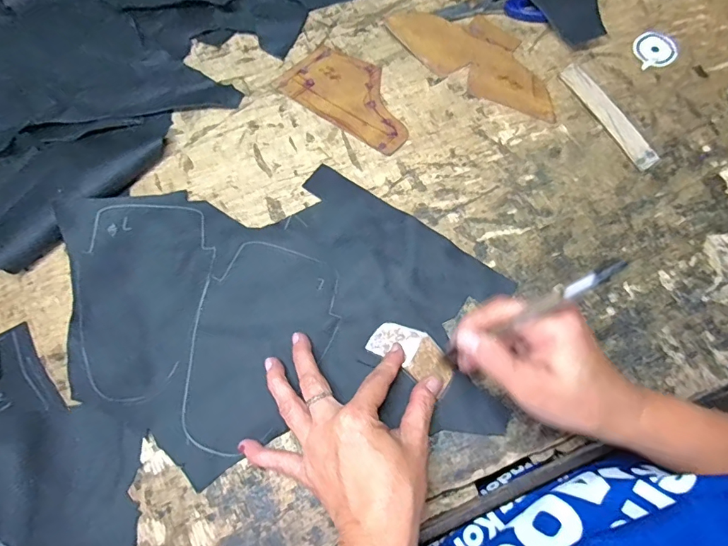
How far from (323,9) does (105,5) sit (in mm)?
225

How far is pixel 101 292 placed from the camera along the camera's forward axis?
0.361 metres

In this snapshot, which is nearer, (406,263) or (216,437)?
(216,437)

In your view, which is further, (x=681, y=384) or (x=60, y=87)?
(x=60, y=87)

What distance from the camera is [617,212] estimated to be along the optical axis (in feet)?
1.245

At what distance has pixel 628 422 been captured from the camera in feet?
0.874

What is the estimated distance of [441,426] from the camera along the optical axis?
1.067 feet

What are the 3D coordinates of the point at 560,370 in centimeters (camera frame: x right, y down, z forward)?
(11.4, 5.7, 26.2)

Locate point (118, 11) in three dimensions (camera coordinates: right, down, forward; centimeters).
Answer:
(-25.2, -26.8, 46.2)

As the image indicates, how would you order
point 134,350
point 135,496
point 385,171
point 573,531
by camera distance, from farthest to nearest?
point 385,171 > point 134,350 > point 135,496 > point 573,531

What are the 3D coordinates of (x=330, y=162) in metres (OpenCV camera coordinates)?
(-0.030, -0.099, 0.404)

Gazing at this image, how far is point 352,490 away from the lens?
10.61 inches

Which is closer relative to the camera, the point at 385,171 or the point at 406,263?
the point at 406,263

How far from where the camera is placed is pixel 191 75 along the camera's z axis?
1.440 ft

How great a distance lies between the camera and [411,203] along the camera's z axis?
0.388m

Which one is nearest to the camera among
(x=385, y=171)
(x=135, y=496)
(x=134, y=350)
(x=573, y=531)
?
(x=573, y=531)

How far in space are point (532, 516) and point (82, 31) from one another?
582 mm

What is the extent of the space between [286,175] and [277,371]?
17.4cm

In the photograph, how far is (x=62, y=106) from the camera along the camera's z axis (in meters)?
0.424

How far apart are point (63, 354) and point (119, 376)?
5.1 centimetres

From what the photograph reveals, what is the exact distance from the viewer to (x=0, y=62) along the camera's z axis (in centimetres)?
43.6

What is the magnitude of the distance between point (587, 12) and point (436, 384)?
384 millimetres

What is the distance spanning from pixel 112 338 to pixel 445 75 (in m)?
0.374
